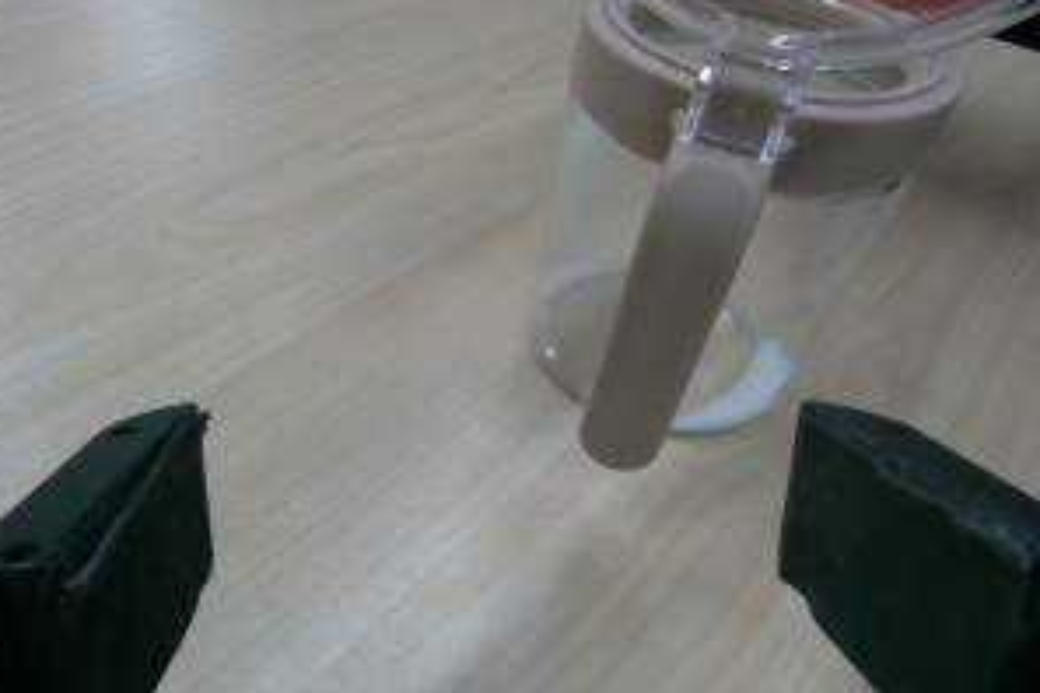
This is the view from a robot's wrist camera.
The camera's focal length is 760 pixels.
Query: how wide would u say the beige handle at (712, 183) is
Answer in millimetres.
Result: 16
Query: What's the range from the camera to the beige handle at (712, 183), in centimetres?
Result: 12.7
